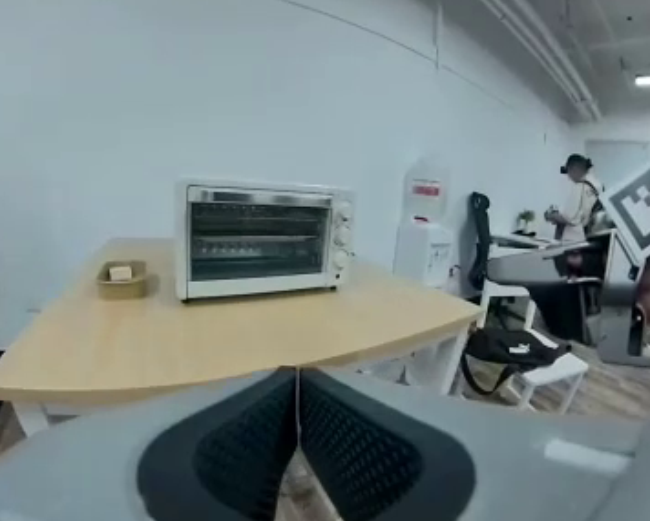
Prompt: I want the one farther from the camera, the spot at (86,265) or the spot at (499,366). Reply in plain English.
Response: Given the spot at (86,265) and the spot at (499,366), the farther one from the lens is the spot at (499,366).

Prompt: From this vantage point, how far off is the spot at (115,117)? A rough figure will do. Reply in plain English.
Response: The spot at (115,117) sits 38 in from the camera.

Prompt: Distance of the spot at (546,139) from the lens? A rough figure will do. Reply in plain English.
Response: The z-distance from the camera to the spot at (546,139) is 124 in.

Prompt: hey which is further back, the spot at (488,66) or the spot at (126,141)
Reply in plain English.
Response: Checking the spot at (488,66) against the spot at (126,141), the farther from the camera turns out to be the spot at (488,66).

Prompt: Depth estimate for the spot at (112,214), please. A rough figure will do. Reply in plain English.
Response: Measured from the camera, the spot at (112,214) is 42 in away.

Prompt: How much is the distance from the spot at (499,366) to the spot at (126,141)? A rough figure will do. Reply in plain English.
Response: Straight-line distance, the spot at (499,366) to the spot at (126,141): 101 in.

